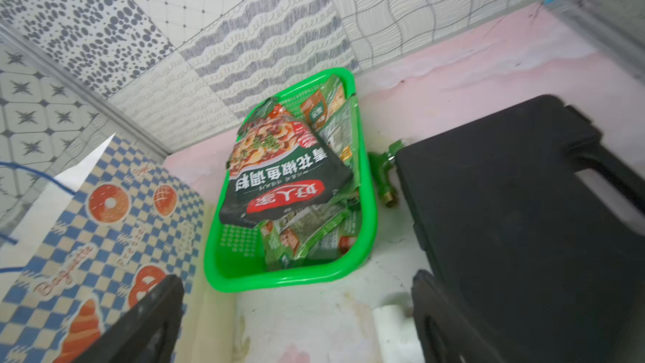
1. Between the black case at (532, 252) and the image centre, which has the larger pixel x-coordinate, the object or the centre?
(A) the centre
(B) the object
(B)
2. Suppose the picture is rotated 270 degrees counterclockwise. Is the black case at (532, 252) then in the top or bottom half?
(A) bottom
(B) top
(A)
